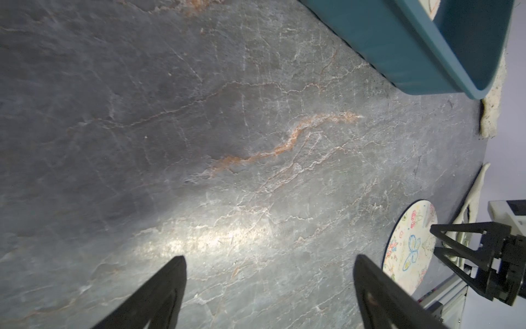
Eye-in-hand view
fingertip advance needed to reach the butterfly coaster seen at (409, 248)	14.8 centimetres
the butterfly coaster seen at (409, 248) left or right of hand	Right
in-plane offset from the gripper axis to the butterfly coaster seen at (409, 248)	24.1 centimetres right; 16.8 centimetres down
